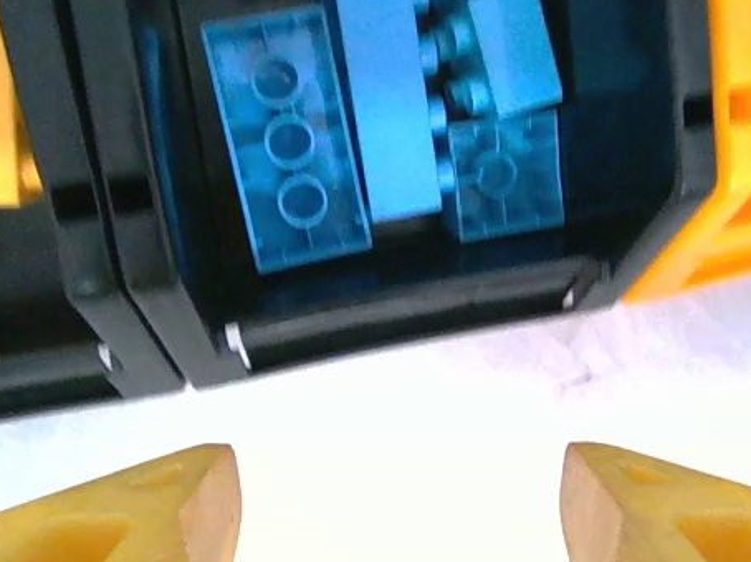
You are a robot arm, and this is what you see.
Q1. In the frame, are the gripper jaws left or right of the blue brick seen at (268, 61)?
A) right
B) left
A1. A

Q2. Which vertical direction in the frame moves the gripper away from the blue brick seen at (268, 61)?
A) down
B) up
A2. A

